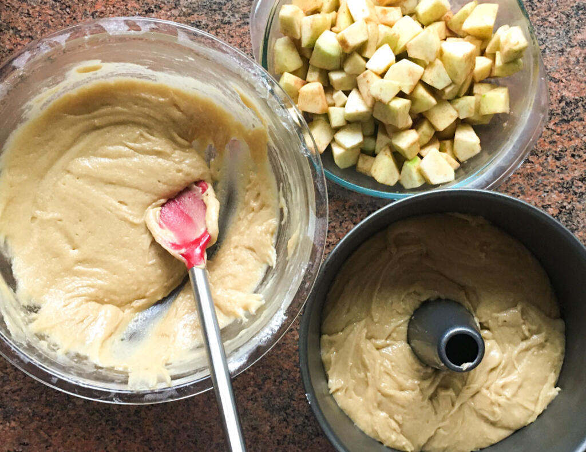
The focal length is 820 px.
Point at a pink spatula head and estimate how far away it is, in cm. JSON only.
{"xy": [186, 222], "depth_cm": 60.8}
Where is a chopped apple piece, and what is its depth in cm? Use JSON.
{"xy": [458, 60], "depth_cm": 59.4}
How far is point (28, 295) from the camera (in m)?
0.606
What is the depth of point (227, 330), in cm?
61.2
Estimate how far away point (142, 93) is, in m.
0.606
